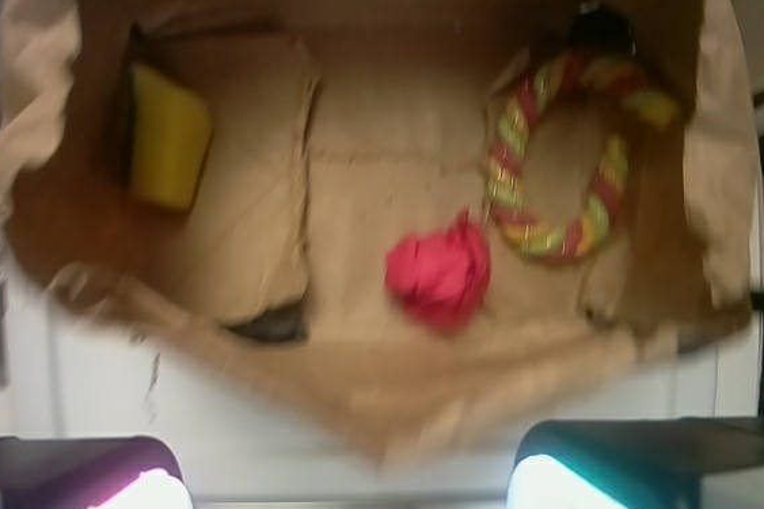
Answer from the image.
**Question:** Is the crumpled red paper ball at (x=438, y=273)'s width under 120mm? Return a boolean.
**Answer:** true

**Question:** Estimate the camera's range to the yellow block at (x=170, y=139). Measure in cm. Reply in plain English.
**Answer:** The distance between the lens and the yellow block at (x=170, y=139) is 22.2cm.

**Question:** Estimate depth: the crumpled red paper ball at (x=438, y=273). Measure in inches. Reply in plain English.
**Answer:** The camera sees the crumpled red paper ball at (x=438, y=273) at a depth of 8.4in.

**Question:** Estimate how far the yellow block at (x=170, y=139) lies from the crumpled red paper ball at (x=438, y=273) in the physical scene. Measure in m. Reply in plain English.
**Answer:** Between the crumpled red paper ball at (x=438, y=273) and the yellow block at (x=170, y=139), the distance is 0.150m.

